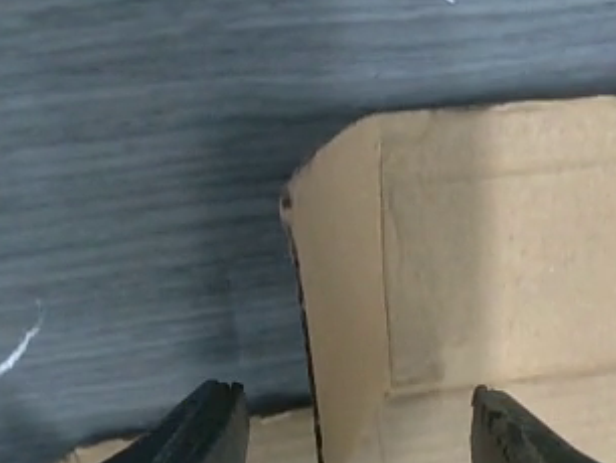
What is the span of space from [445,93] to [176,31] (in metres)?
0.053

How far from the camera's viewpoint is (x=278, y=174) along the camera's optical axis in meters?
0.157

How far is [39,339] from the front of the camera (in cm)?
15.6

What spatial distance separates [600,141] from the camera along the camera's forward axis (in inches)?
6.41

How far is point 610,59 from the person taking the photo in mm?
161

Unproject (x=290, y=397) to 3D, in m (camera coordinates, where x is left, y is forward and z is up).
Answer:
(0.003, 0.162, -0.034)

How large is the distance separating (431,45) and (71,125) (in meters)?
0.070

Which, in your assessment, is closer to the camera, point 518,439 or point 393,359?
point 518,439

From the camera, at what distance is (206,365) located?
0.523ft

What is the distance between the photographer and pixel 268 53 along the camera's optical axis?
154mm

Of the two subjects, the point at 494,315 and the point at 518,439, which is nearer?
the point at 518,439

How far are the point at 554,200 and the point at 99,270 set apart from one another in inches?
3.65

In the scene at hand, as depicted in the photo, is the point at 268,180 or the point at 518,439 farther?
the point at 268,180

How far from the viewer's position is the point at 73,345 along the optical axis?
156 millimetres

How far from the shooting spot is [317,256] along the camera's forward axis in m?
0.116

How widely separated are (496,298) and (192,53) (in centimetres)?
7.8

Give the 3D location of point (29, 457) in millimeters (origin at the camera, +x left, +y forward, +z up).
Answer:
(55, 158, -45)

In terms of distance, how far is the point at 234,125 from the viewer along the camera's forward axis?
15.5 cm

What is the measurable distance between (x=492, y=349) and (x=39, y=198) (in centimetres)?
9.5

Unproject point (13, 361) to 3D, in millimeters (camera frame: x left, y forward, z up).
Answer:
(57, 155, -25)

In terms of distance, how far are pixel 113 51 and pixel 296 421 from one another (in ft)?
0.263
